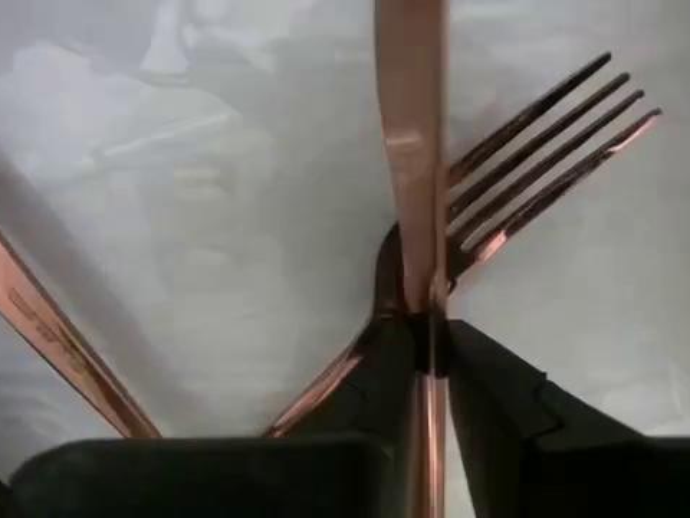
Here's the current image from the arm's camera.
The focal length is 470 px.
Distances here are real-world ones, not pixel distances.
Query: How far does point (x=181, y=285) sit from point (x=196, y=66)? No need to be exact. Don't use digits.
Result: two inches
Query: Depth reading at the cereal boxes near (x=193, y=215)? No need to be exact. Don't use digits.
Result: cereal boxes not visible
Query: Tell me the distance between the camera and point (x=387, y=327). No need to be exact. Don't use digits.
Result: four inches
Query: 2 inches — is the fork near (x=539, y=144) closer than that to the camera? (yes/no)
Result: no
